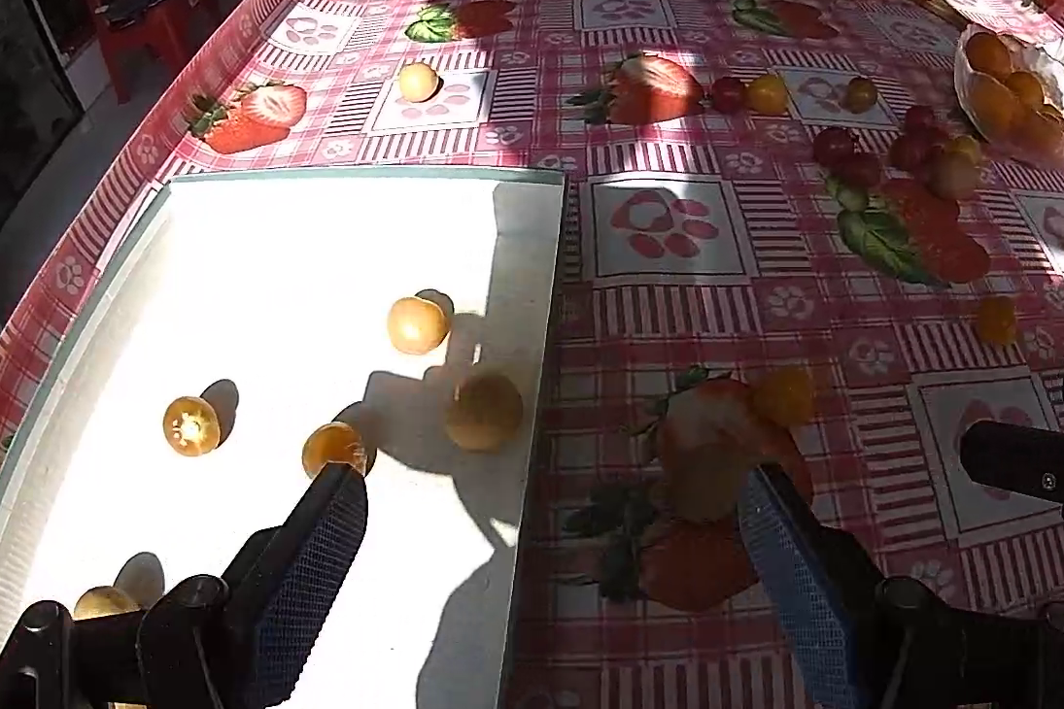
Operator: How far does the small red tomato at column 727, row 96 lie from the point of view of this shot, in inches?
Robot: 12.2 in
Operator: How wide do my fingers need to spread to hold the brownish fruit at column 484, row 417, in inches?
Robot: 0.9 in
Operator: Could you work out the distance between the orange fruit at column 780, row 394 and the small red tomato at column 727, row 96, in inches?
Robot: 7.5 in
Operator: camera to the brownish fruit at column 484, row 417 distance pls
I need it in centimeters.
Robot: 18.6 cm
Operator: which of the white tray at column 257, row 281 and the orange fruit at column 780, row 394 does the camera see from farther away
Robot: the white tray
